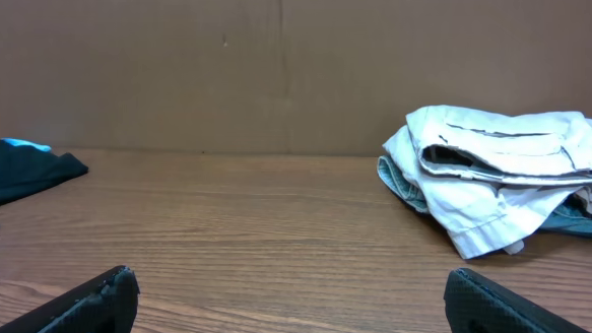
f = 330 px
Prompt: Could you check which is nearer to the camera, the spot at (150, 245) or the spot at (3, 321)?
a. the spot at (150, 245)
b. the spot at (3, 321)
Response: b

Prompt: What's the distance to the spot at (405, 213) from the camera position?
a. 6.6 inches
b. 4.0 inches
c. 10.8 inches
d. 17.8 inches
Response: d

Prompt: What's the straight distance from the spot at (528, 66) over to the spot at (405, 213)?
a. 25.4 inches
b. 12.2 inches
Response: b

